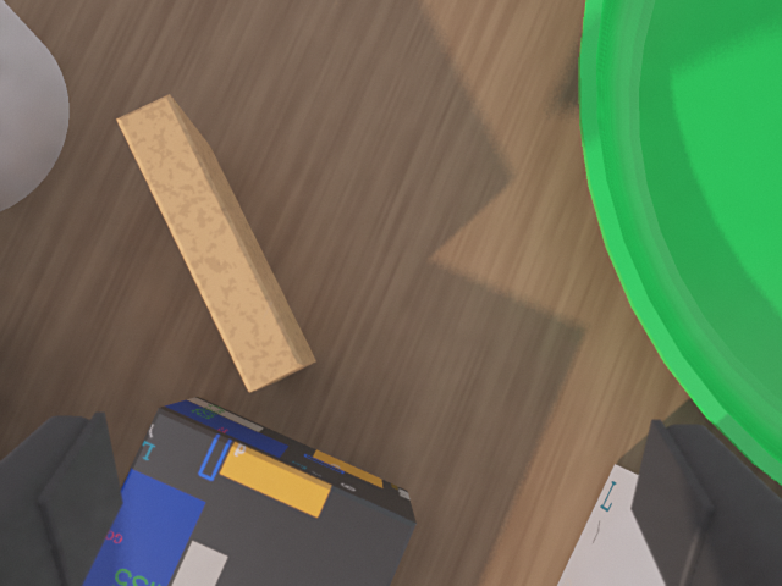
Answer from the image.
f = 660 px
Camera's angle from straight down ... 5 deg
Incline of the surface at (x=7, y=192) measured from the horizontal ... 87 deg
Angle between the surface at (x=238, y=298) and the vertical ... 90 deg
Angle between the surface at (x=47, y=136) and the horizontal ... 87 deg
